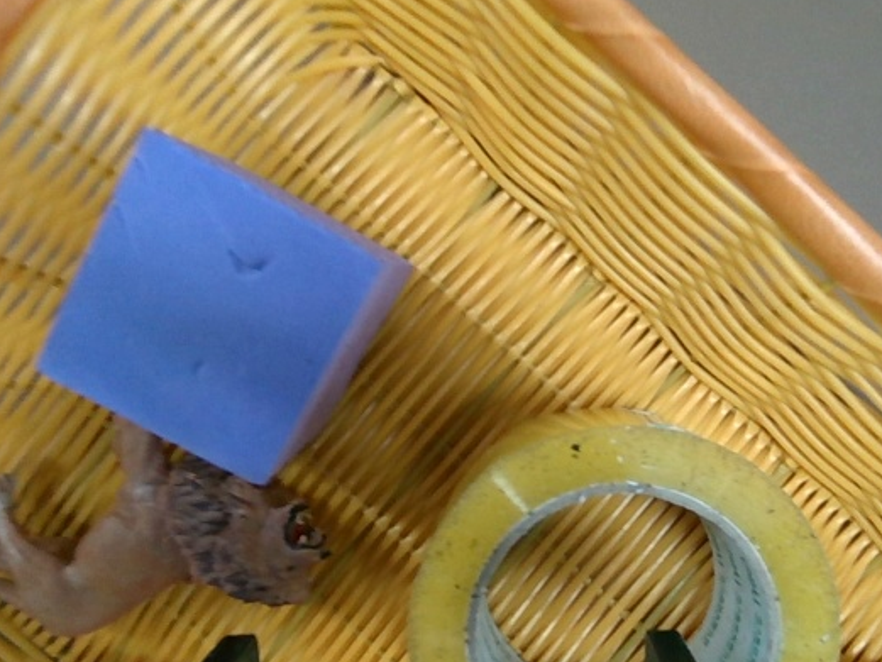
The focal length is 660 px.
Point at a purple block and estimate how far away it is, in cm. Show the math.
Pixel: (220, 315)
Edges: (156, 432), (282, 192)
Span in pixels = √((282 - 156)² + (432 - 192)²) = 271 px
Physical span ≈ 6.3 cm
Distance from the camera = focal length × physical span / span in pixels = 660 × 6.3 / 271 = 15.3 cm
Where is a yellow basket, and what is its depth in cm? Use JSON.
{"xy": [617, 244], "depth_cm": 18.6}
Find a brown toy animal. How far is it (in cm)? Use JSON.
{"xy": [187, 520], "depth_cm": 18.6}
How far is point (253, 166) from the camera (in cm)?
20.1
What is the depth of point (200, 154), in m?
0.14
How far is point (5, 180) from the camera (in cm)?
16.1
